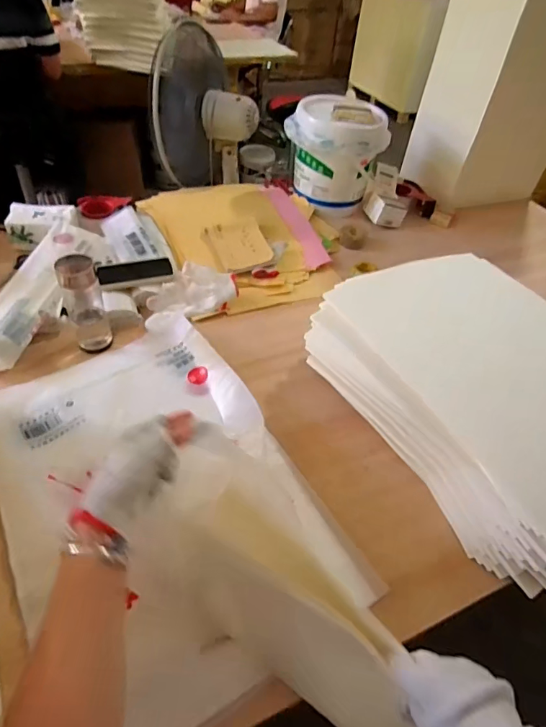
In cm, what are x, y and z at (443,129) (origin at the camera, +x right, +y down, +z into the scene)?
(51.3, -70.6, 135.4)

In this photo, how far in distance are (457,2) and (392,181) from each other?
48.4 cm

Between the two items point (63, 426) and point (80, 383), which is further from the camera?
point (80, 383)

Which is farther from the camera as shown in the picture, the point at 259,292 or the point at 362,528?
the point at 259,292

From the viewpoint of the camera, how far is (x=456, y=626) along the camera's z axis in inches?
54.61

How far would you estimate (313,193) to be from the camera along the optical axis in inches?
49.77

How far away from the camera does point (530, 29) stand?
3.661ft

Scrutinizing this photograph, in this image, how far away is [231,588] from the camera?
514 mm

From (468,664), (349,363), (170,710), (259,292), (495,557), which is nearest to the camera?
(468,664)

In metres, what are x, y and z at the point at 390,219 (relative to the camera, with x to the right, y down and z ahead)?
(0.336, -0.410, 1.281)

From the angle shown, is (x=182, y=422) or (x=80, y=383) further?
(x=80, y=383)

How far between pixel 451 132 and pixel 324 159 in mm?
428

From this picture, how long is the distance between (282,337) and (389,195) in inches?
23.34

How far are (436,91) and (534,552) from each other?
1.325 m

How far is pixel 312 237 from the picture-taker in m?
1.170

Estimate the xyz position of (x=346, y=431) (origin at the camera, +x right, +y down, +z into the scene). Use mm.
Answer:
(126, 117, 773)

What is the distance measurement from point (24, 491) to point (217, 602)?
1.116 feet

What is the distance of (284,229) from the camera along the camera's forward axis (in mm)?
1186

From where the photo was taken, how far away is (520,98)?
125.3 cm

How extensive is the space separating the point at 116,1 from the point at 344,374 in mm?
2124

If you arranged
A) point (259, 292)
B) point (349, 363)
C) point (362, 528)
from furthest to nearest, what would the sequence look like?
point (259, 292), point (349, 363), point (362, 528)

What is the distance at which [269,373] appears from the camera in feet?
2.803

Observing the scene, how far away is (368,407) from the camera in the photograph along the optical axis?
760 mm
